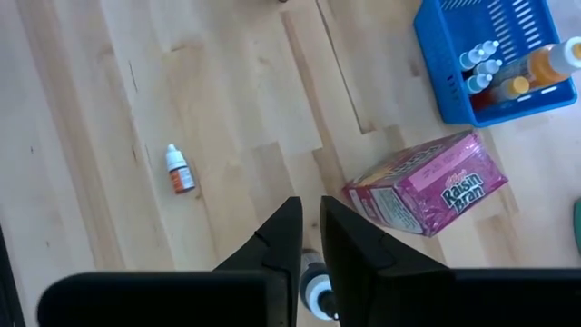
**If you guide a person sharing the camera's view toward the blue basket at (480,54) by clock directions, with 12 straight ahead, is it closer to 9 o'clock or 3 o'clock?**
3 o'clock

**To group a napkin with the blue basket at (480,54), which side of the photo, right or left, should it be placed on?**
Right

